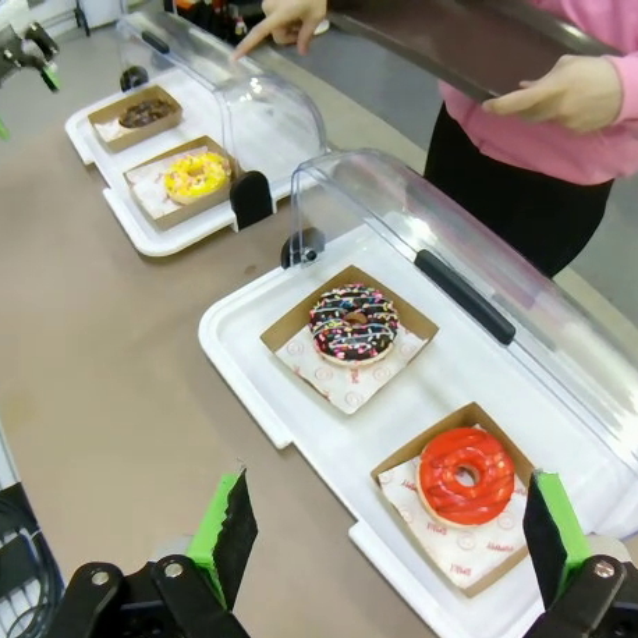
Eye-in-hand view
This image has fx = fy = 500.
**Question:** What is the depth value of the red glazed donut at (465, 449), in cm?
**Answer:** 45.1 centimeters

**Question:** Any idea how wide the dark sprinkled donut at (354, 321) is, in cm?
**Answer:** 9.1 centimeters

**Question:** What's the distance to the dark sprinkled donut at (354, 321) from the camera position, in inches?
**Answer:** 20.5 inches

